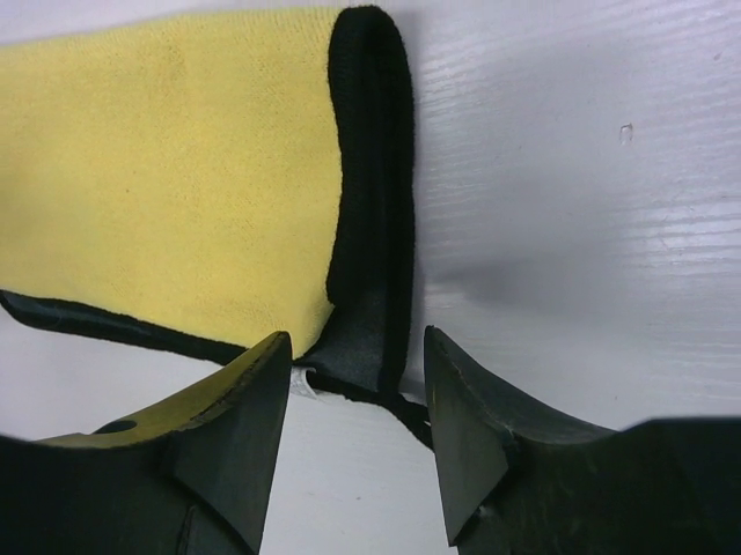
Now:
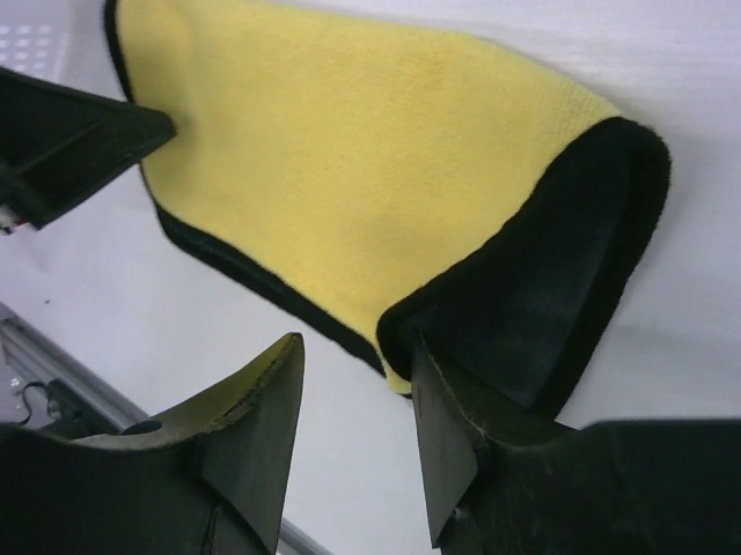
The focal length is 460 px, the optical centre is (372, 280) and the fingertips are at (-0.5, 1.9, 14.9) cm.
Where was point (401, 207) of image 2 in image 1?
[202, 200]
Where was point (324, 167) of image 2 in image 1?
[125, 189]
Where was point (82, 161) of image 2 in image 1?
out of view
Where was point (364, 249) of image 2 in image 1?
[191, 254]
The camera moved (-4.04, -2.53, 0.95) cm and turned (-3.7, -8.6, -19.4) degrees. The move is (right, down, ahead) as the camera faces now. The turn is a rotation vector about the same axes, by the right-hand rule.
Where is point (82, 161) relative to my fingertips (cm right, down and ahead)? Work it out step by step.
Match in image 1: out of view, so can't triangulate
Depth by eye ≈ 21.1 cm
Right of the camera ≈ -13.5 cm
Down from the camera ≈ -5.6 cm
Offset = (right, down, depth) − fingertips = (-13.5, -5.6, 21.1) − (-0.5, 1.9, 14.9) = (-13.0, -7.5, 6.2) cm
Between the fingers? no
